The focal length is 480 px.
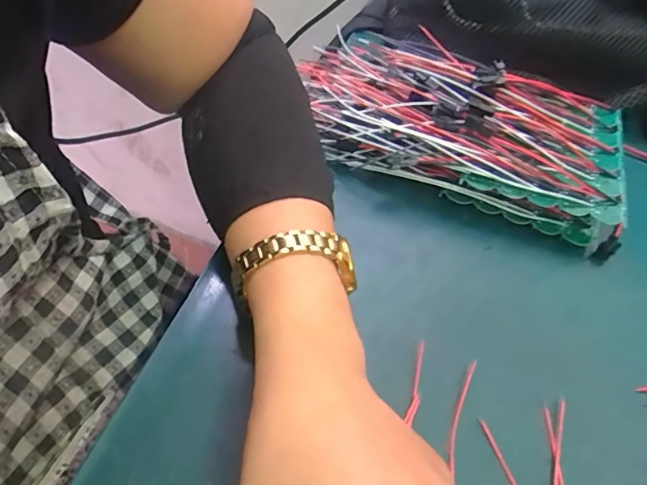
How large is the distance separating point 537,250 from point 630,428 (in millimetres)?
106

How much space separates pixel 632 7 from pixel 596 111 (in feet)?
0.32

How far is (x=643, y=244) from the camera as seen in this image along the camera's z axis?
12.16 inches

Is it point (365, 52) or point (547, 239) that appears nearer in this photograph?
point (547, 239)

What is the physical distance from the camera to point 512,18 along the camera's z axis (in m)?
0.36

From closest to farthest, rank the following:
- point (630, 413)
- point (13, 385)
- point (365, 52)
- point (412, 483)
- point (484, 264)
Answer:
point (412, 483)
point (13, 385)
point (630, 413)
point (484, 264)
point (365, 52)

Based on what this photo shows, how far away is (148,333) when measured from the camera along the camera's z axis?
1.000ft

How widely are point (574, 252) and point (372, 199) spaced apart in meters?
0.13

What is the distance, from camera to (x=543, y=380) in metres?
0.26

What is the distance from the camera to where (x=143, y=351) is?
0.30m

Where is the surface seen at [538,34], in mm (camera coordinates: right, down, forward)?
(158, -154, 364)

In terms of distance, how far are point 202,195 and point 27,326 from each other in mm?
113

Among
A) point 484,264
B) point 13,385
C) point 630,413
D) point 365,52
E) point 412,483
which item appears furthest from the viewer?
point 365,52

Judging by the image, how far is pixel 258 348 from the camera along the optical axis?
201 mm

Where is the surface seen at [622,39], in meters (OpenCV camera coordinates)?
(0.214, -0.146, 0.358)

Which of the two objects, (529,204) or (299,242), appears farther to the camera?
(529,204)

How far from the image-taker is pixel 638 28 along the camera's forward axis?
0.36 meters

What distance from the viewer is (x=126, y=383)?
0.934 ft

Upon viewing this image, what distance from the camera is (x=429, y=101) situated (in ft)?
1.05

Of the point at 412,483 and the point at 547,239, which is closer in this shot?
the point at 412,483

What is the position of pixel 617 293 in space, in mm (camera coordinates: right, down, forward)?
(169, 29, 287)

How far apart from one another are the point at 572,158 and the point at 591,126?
0.04 m

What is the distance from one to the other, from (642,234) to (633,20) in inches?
6.39
